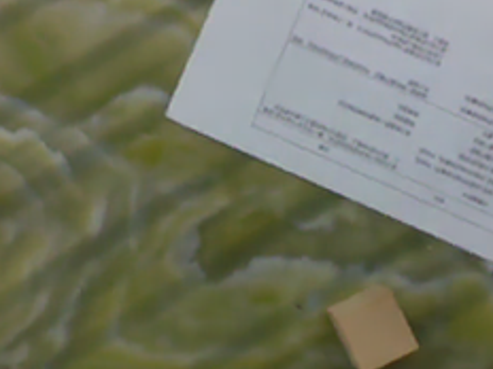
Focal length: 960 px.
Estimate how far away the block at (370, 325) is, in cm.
46.1
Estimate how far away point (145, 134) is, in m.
0.475
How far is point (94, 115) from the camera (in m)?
0.474
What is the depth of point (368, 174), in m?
0.479
